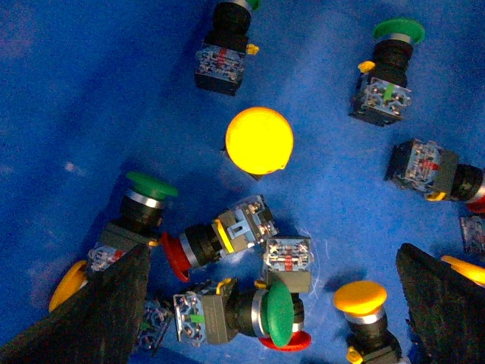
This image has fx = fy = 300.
Q: To pick up the yellow cap seen at (260, 140), how wide is it across?
(A) 0.036 m
(B) 0.069 m
A: A
Q: Can you tell how far the yellow cap seen at (260, 140) is from the camera?
(A) 0.104 m
(B) 0.069 m
(C) 0.156 m
A: C
Q: Camera distance of the red button seen at (175, 256)?
(A) 0.339 m
(B) 0.107 m
(C) 0.190 m
A: C
Q: Find the depth of the orange cap seen at (360, 298).
(A) 0.325 m
(B) 0.082 m
(C) 0.205 m
(D) 0.129 m
A: C
